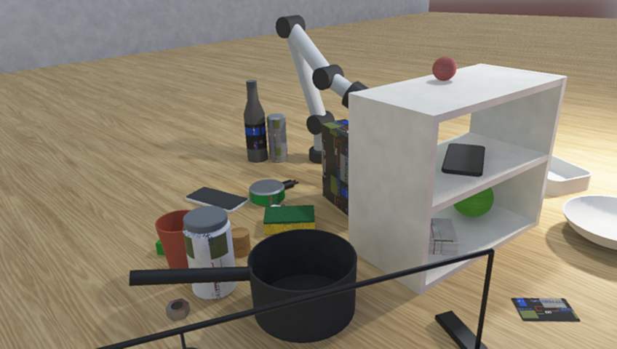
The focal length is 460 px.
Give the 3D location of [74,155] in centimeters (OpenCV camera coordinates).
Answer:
(-73.2, -6.0, 143.2)

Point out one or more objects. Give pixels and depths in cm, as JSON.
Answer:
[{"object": "nut", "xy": [177, 310], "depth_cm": 72.3}, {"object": "can", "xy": [267, 193], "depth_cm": 105.8}, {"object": "bottle", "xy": [255, 126], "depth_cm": 127.8}, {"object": "card", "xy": [545, 310], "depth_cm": 71.8}]

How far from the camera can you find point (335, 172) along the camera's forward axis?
1.03 metres

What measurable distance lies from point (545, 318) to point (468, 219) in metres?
0.29

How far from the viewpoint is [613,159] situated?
49.41 inches

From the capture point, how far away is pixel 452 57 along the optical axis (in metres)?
2.77

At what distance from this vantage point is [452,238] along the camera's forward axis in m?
0.84

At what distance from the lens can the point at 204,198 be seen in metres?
1.10

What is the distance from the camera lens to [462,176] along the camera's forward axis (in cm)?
80.5

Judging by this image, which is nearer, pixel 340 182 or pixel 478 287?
pixel 478 287

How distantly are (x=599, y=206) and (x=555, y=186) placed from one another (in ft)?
0.35

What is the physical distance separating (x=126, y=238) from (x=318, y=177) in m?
0.50

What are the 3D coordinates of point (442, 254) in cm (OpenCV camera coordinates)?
(24.6, 14.7, 84.4)

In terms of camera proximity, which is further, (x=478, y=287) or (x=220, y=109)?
(x=220, y=109)

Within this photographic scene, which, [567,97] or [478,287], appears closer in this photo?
[478,287]

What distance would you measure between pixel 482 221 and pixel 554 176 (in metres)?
0.35

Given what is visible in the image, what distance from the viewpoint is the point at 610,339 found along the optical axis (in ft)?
2.16

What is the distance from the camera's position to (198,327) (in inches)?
18.27
